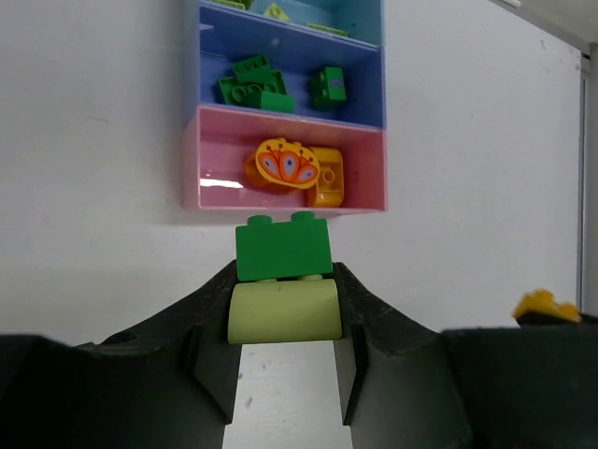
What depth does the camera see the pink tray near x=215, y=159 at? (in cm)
Around 33.1 cm
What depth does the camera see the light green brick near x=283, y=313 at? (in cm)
Around 11.1 cm
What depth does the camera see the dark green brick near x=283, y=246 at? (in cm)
Around 12.6 cm
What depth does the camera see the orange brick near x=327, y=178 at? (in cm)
Around 36.6 cm
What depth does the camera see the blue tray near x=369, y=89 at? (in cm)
Around 34.3 cm
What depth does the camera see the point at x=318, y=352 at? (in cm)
Around 37.9 cm
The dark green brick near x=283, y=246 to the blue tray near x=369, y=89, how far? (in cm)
Around 26.6 cm
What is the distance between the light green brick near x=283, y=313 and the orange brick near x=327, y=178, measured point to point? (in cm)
Around 26.9 cm
